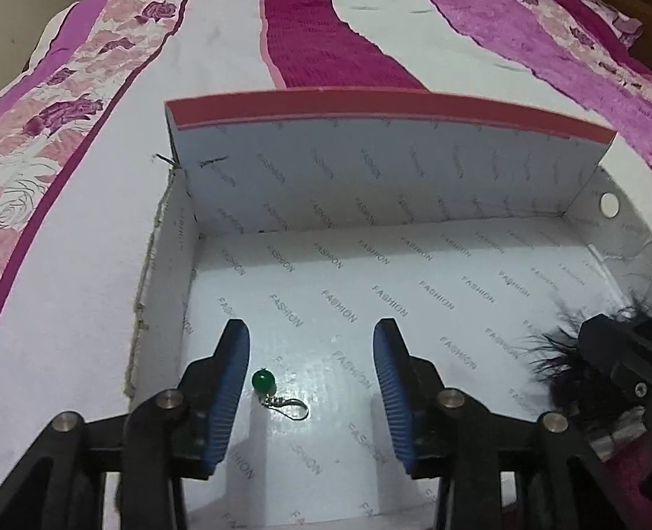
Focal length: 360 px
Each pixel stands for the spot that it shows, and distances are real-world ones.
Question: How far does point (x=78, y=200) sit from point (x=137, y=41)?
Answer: About 550 millimetres.

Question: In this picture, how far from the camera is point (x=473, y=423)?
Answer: I'd estimate 69 millimetres.

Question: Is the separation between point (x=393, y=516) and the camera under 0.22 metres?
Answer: yes

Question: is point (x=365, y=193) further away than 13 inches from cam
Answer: no

